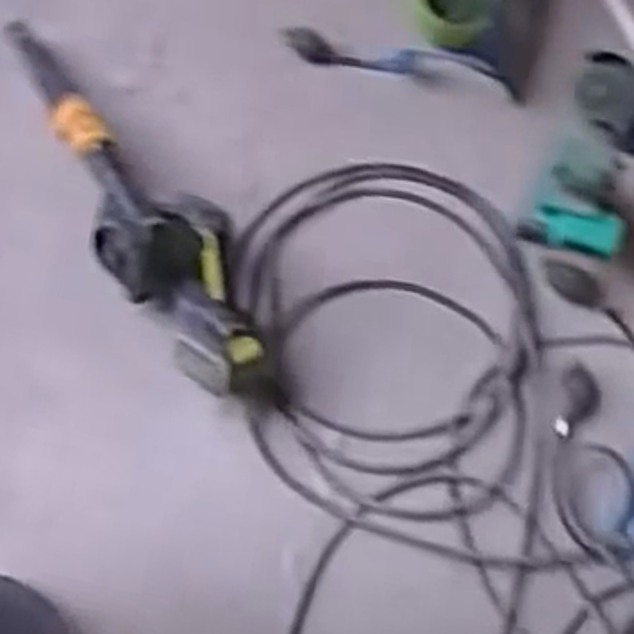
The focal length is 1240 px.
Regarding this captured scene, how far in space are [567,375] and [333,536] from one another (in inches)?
13.71

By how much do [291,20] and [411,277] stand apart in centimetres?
38.7

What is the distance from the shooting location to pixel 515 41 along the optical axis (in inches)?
63.54

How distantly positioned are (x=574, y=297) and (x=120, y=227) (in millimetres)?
571

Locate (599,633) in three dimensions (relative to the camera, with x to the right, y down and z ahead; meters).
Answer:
(0.325, 0.362, 1.474)

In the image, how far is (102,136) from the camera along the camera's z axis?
4.948 ft

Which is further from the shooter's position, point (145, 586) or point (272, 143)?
point (272, 143)

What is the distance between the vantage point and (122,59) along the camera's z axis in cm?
165.4

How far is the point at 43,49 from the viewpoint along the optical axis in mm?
1639

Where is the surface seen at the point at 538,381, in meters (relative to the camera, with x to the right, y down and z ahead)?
(0.273, 0.078, 1.545)

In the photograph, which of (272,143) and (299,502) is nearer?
(299,502)

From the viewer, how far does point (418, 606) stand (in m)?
1.480

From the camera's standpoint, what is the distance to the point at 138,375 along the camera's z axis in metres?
1.511

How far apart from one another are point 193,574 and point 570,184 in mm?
637

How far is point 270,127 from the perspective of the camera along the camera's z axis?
1.651 meters

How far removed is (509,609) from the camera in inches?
58.46

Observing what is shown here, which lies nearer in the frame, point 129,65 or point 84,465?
point 84,465

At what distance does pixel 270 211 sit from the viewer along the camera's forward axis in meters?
1.663

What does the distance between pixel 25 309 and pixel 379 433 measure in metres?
0.454

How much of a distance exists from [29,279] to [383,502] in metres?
0.504

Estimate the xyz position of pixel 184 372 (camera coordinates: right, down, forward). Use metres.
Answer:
(-0.159, 0.065, 1.508)
